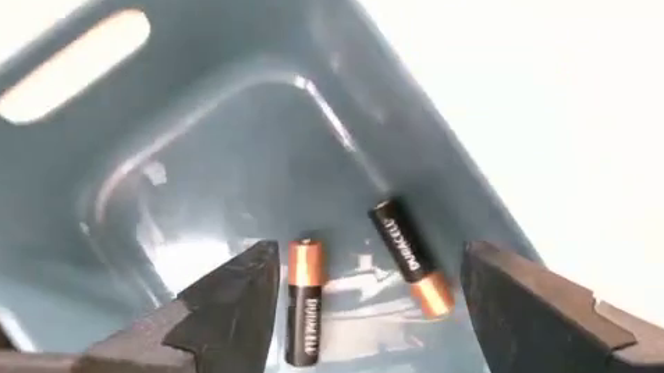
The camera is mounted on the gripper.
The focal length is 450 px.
### I want to know how far the spot at (638,291) is from the camera. In millimetres, please. Digits only.
192

### Which is farther out, the spot at (153,80) or the spot at (358,344)?
spot at (358,344)

### Compute the depth of the spot at (98,259) in camera coordinates. In millimetres, please. Digits only.
181

### how far away is the spot at (393,331) from the camera in this shot
In millimetres, please. Digits only.
192

### Give me the range from the camera to the spot at (162,265). In millimetres, please. Digits only.
190

### Guess how far the spot at (235,176) is from the lens. In millimetres, please. Digits only.
187

